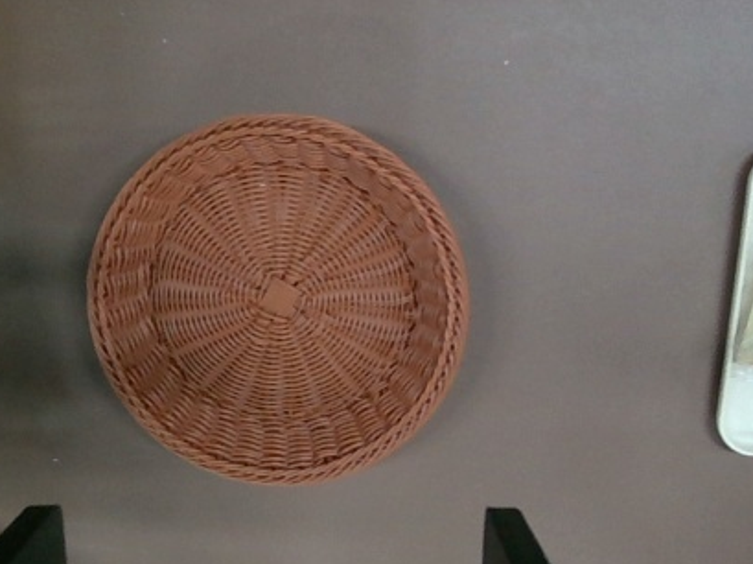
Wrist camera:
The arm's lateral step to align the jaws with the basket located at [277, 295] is 1.2 in to the left.
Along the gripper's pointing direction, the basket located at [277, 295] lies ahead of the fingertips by 16.7 in.
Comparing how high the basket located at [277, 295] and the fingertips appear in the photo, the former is higher.
